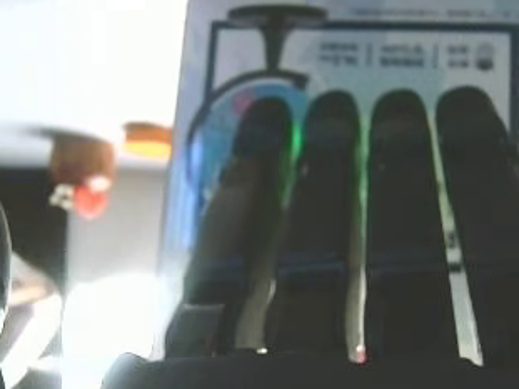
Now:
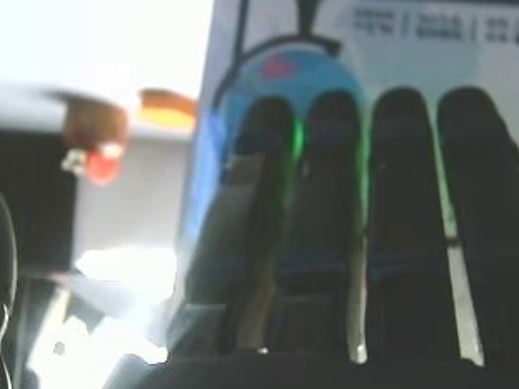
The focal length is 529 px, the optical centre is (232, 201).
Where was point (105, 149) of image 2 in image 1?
[93, 182]
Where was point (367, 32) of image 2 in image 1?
[333, 64]
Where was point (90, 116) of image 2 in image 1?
[76, 150]
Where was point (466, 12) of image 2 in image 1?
[427, 41]
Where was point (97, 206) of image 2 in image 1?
[86, 239]
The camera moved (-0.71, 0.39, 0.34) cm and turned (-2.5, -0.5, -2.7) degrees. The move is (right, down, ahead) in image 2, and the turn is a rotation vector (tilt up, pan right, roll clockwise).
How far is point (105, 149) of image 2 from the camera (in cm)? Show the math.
Same point in image 1: (93, 182)
Lens distortion: small
Corrected for the turn = (93, 182) rotated by (2.5, 0.5, 2.7) degrees = (99, 152)
Disparity in x = 99 - 105 = -6 px, too small to triangulate
Estimated depth: about 49.7 cm
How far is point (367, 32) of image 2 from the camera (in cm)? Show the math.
Same point in image 1: (333, 64)
Lens distortion: small
Corrected for the turn = (333, 64) rotated by (2.5, 0.5, 2.7) degrees = (346, 44)
Disparity in x = 346 - 367 = -21 px
Pixels from centre = 346 - 232 = 114 px
Depth = (focal length * move right - pixels from centre * move ahead) / disparity = (529 * (-0.71) - 114 * 0.34) / (-21) = (-375.59 - 38.76) / (-21) = -414.35 / (-21) = 19.7 cm
